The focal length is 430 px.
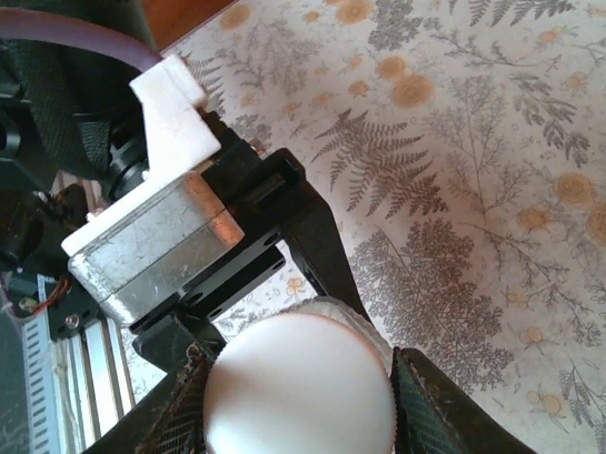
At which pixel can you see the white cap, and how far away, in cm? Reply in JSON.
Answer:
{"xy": [298, 403], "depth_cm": 8.3}

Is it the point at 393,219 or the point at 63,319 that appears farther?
the point at 63,319

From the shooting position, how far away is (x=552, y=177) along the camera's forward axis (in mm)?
357

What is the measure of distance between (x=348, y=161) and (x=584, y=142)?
0.199 meters

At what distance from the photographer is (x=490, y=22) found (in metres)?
0.437

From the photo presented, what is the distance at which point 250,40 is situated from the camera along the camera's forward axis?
0.556 meters

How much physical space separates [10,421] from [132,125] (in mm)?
431

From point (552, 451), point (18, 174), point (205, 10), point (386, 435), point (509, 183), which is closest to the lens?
point (386, 435)

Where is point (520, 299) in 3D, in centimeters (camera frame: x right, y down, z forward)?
(16.4, 5.5, 33.0)

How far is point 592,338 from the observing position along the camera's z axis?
0.305 meters

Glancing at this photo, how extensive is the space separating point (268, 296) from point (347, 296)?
0.781ft

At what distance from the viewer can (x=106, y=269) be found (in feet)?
0.350

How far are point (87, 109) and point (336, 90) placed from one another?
13.28 inches

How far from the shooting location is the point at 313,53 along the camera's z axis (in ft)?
1.665

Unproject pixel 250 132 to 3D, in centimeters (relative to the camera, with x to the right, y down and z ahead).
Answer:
(-6.0, -10.8, 49.4)

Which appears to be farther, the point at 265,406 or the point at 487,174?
the point at 487,174

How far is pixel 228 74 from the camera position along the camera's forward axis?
0.546 meters

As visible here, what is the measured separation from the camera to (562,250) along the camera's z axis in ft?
1.095
